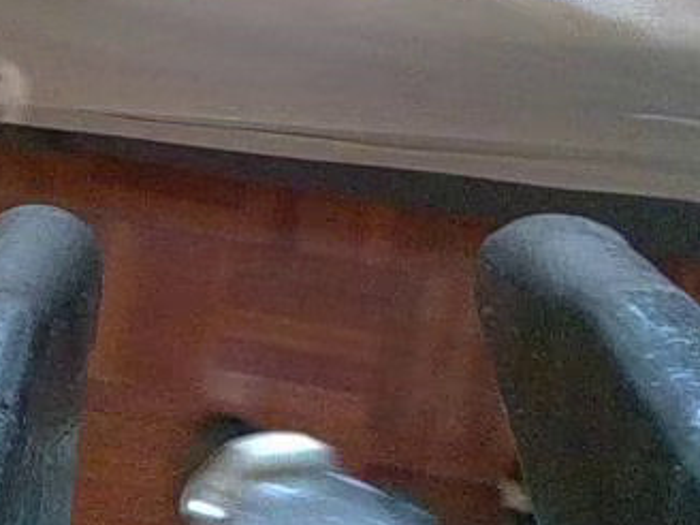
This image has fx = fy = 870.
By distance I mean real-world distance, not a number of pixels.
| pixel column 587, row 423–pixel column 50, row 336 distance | 49 millimetres. |
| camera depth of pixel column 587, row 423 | 82 millimetres. |
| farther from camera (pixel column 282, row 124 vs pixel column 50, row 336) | Pixel column 282, row 124. |
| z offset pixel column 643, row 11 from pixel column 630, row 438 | 204 millimetres. |
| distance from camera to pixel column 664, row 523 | 70 millimetres. |
